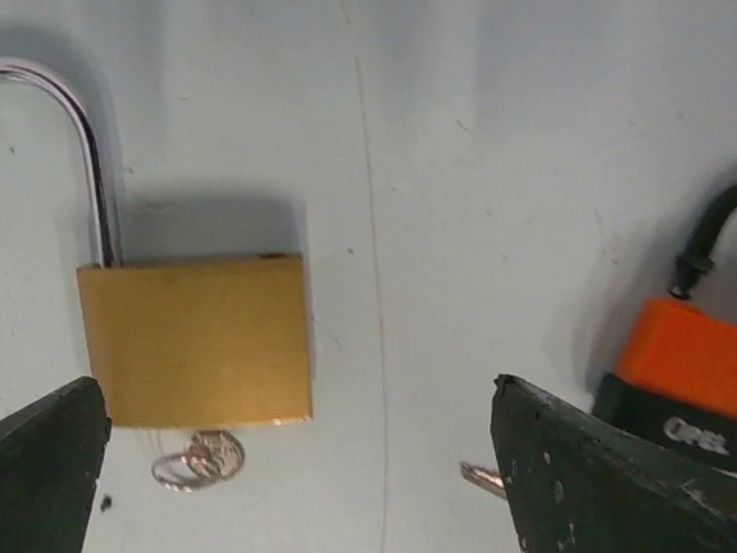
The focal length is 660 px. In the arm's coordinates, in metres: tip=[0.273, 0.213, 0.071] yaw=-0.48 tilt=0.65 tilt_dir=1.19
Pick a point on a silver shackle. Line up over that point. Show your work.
Silver shackle: at (5, 69)
Where the gripper would land: (310, 338)
Offset right in the image ≈ -0.088 m
Offset up in the image ≈ 0.077 m
Image right, in the arm's axes = (cos(yaw), sin(yaw)) = (cos(-0.48), sin(-0.48)) = (0.887, -0.462)
Image up, in the arm's axes = (-sin(yaw), cos(yaw)) = (0.462, 0.887)
Move = offset right × image right + offset up × image up = -0.088 × (0.887, -0.462) + 0.077 × (0.462, 0.887) = (-0.042, 0.109) m
Goal = tip + move = (0.273, 0.213) + (-0.042, 0.109) = (0.231, 0.322) m
Distance to move = √((-0.042)² + 0.109²) = 0.117 m
Lined up before moving (within 0.02 m)? 0.117 ≥ 0.02, so no
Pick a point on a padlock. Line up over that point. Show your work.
Padlock: at (687, 390)
Where the gripper would land: (310, 338)
Offset right in the image ≈ 0.108 m
Offset up in the image ≈ -0.013 m
Image right, in the arm's axes = (cos(yaw), sin(yaw)) = (cos(-0.48), sin(-0.48)) = (0.887, -0.462)
Image up, in the arm's axes = (-sin(yaw), cos(yaw)) = (0.462, 0.887)
Move = offset right × image right + offset up × image up = 0.108 × (0.887, -0.462) + (-0.013) × (0.462, 0.887) = (0.090, -0.061) m
Goal = tip + move = (0.273, 0.213) + (0.090, -0.061) = (0.363, 0.152) m
Distance to move = √(0.090² + (-0.061)²) = 0.109 m
Lined up before moving (within 0.02 m)? 0.109 ≥ 0.02, so no
